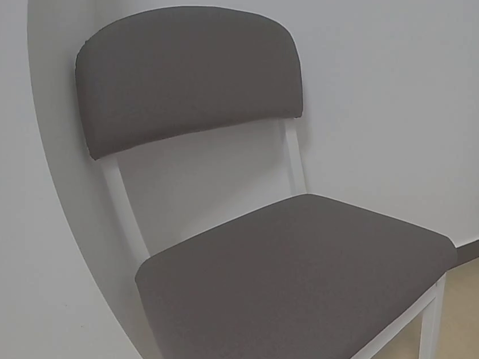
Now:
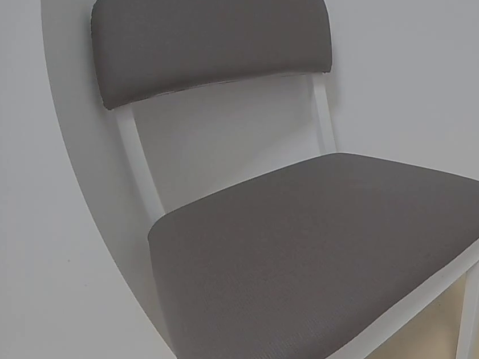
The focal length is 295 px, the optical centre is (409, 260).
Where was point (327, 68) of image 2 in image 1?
[298, 113]
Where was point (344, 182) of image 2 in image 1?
[314, 232]
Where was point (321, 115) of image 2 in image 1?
[292, 157]
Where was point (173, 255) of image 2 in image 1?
[166, 305]
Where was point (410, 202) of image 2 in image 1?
[370, 255]
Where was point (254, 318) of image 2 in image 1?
out of view
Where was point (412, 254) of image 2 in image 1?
[370, 310]
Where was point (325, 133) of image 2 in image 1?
[296, 174]
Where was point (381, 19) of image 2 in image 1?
[350, 63]
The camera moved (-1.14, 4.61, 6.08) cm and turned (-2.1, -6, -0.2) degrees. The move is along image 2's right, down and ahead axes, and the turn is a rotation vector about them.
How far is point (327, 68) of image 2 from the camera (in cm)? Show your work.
Match in image 1: (298, 113)
Lens distortion: too large to triangulate
Estimated depth ≈ 47.5 cm
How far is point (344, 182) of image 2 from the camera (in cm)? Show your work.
Match in image 1: (314, 232)
Lens distortion: small
Without the rotation = (314, 232) rotated by (2.1, 6, 0.2) degrees = (347, 222)
Disparity in y = 222 − 182 = 40 px
Pixels from centre = 222 − 260 = -38 px
Depth = (focal length × move down − pixels from centre × move ahead) / disparity = (295 × 4.61 − (-38) × 6.08) / 40 = (1359.95 − (-231.04)) / 40 = 1590.99 / 40 = 39.8 cm
